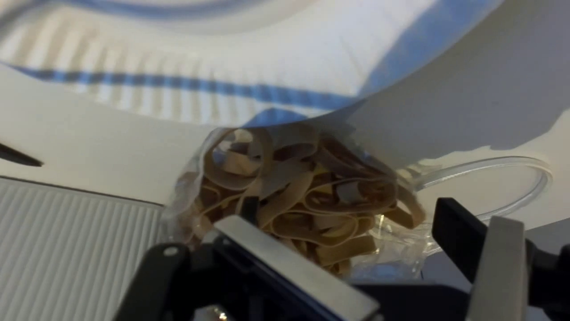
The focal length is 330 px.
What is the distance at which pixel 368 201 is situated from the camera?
0.189 m

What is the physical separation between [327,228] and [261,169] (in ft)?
0.211

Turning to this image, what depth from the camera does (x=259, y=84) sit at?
14.5 centimetres

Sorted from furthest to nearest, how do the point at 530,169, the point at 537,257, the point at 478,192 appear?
the point at 478,192, the point at 530,169, the point at 537,257

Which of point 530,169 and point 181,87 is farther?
point 530,169

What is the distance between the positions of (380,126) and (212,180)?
102 millimetres

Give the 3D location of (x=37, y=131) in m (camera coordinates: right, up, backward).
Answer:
(-0.156, 0.019, -0.205)

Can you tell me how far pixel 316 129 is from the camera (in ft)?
0.631

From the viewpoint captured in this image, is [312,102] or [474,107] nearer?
[312,102]

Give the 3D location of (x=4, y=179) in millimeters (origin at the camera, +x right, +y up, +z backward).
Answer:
(-219, -14, -254)

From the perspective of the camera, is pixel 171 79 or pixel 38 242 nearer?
pixel 171 79

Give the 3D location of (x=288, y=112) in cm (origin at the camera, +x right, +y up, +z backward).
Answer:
(0.1, 2.2, -14.8)

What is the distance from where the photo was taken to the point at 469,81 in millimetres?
158

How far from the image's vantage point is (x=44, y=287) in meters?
0.233

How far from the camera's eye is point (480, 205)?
278mm

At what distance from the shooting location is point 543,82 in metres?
0.157

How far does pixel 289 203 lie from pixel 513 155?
151 mm

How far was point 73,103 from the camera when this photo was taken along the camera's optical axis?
0.594 feet

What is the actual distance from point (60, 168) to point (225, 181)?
149mm

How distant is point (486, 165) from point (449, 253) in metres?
0.102

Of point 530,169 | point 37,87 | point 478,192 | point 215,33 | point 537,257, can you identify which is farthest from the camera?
point 478,192

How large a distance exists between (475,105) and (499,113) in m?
0.016

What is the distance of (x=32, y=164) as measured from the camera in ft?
0.773
